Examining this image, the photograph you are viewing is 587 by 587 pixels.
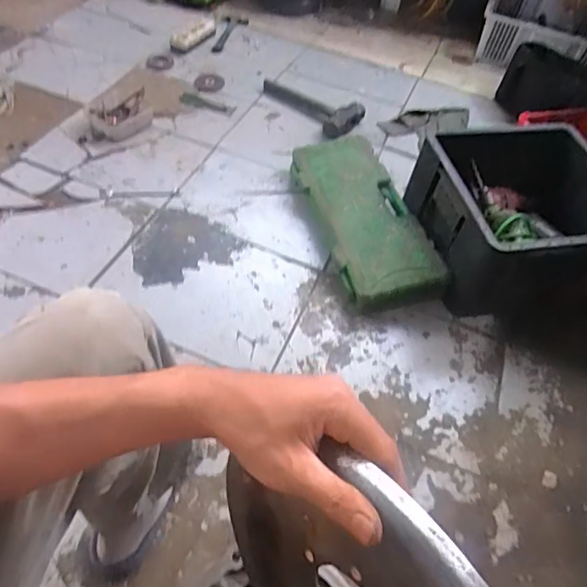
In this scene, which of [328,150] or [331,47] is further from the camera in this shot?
[331,47]

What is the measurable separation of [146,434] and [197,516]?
0.547 metres

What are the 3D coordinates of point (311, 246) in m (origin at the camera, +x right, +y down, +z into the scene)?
(0.041, -0.107, 1.111)

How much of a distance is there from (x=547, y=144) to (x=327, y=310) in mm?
601

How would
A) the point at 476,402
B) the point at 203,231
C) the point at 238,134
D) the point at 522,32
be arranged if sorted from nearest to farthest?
the point at 476,402, the point at 203,231, the point at 238,134, the point at 522,32

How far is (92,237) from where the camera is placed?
1.068 metres

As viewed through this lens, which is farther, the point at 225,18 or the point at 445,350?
the point at 225,18

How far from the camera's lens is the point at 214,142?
1337 millimetres

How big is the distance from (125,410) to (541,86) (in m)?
1.688

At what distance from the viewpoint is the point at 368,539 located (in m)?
0.248

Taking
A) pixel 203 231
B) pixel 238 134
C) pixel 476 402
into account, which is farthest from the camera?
pixel 238 134

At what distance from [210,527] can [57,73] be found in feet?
4.144

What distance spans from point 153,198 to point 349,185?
1.531 ft

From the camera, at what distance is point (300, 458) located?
273 mm

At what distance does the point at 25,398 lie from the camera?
11.34 inches

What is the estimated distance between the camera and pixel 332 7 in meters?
1.770

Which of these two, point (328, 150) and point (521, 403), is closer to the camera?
point (521, 403)

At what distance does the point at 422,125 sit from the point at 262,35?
2.148 feet

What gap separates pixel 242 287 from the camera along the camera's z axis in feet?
3.395

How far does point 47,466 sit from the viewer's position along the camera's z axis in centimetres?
28.5

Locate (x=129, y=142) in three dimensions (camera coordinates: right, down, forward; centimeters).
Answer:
(-42.2, -39.0, 125.1)

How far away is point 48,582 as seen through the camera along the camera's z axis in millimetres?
683

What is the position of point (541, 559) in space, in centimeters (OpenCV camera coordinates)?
(38.0, 40.6, 78.3)
